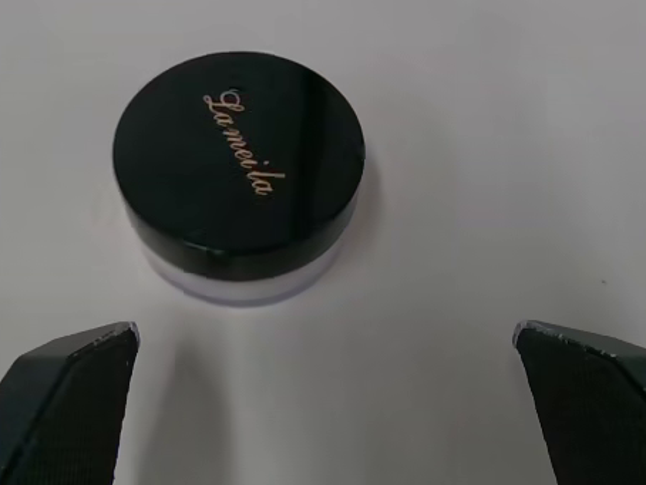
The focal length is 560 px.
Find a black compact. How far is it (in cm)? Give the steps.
Pixel: (241, 154)
Edges: (203, 296), (264, 54)
Apparent span = √((264 - 203)² + (296 - 54)²) = 250 px
Actual span ≈ 5.4 cm
Depth = focal length · actual span / apparent span = 560 · 5.4 / 250 = 12.1 cm
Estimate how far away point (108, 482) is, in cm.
8.3
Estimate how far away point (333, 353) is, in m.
0.119
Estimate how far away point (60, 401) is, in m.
0.067
